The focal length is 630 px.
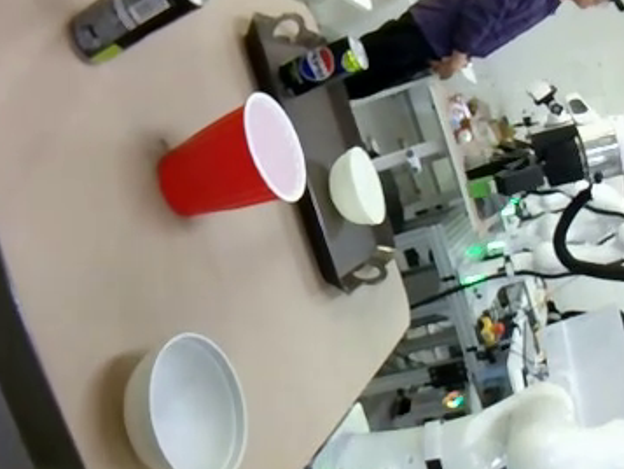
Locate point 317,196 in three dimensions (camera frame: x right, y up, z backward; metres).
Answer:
(0.007, 0.048, -0.811)

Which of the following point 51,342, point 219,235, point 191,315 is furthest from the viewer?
point 219,235

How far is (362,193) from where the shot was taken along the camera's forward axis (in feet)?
2.854

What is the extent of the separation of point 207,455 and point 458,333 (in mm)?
1984

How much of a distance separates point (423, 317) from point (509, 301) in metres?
0.392

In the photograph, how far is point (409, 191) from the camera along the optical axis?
2.493 metres

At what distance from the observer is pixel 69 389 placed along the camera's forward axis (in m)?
0.385

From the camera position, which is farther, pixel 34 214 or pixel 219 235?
pixel 219 235

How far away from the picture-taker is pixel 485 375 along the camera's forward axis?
2.395m

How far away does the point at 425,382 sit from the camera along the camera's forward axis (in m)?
2.892

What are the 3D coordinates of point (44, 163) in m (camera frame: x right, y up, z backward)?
(-0.186, 0.051, -0.414)

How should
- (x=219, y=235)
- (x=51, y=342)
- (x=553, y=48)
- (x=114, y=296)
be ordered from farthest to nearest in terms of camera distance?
(x=553, y=48), (x=219, y=235), (x=114, y=296), (x=51, y=342)

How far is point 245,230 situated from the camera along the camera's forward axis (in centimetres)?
64.1

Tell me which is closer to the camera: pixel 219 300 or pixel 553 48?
pixel 219 300

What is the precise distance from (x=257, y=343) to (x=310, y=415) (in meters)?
0.115

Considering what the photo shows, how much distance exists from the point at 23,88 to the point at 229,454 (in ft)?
1.030

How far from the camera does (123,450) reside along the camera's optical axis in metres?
0.414

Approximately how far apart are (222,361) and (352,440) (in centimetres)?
62.8

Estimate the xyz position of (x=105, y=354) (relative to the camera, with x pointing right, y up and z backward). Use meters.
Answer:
(-0.146, -0.082, -0.424)

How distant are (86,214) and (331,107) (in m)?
0.559

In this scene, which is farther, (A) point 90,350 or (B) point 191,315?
(B) point 191,315

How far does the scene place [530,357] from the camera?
2471mm

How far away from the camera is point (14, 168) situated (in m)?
0.389
